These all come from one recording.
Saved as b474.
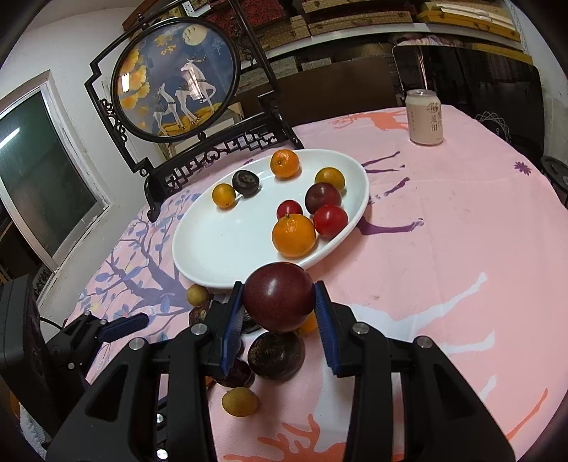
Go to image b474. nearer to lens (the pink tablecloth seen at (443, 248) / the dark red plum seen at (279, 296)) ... The dark red plum.
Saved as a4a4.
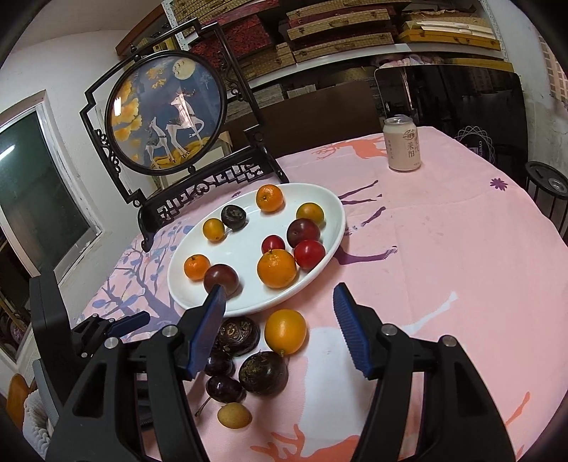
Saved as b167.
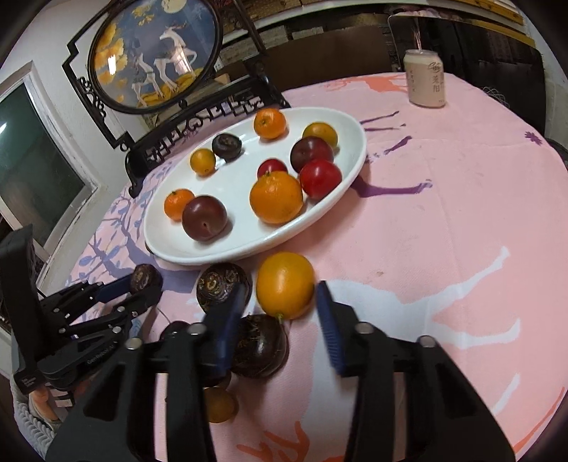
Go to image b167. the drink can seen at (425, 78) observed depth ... 20.1 centimeters.
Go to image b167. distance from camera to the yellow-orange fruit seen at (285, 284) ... 11.5 centimeters.
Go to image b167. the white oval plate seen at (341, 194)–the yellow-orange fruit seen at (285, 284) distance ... 6.9 centimeters.
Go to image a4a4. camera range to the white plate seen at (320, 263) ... 19.7 centimeters.
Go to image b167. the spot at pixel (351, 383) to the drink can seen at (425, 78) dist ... 36.0 centimeters.
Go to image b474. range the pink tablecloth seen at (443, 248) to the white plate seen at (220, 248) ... 24.6 centimeters.
